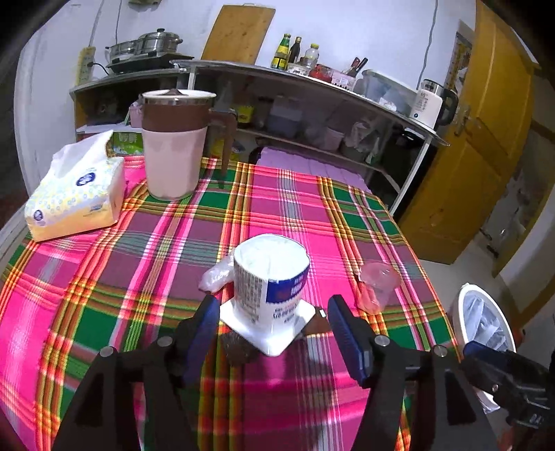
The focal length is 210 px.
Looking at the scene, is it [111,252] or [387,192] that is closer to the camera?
[111,252]

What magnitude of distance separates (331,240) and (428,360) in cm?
21.3

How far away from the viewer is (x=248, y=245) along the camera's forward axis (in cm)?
14.1

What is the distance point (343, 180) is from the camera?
0.941m

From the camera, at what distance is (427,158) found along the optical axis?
2.689 ft

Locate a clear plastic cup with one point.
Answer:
[377,285]

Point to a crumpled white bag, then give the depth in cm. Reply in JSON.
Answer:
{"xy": [217, 273], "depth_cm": 16.7}

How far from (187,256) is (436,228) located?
1.355 meters

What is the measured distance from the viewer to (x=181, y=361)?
65mm

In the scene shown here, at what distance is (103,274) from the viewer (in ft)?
0.496

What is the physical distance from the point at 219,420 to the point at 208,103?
295 mm

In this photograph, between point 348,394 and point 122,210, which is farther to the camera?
point 122,210

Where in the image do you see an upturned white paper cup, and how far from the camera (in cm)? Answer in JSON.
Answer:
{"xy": [271, 277], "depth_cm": 11.9}

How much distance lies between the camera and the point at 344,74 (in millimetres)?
818

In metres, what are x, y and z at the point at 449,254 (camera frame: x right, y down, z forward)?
(1.292, 0.085, 1.188)

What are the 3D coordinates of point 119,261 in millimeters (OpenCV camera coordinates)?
(-152, 19, 167)

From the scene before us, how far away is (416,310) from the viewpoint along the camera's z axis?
0.211 meters

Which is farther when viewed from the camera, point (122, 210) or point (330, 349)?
point (122, 210)

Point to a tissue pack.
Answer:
(76, 194)

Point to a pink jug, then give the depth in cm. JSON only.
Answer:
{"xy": [173, 149], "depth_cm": 20.4}

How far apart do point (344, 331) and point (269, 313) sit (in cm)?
5.7

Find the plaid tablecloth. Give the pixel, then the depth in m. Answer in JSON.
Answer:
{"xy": [104, 277], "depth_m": 0.150}

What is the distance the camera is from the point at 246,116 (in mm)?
946
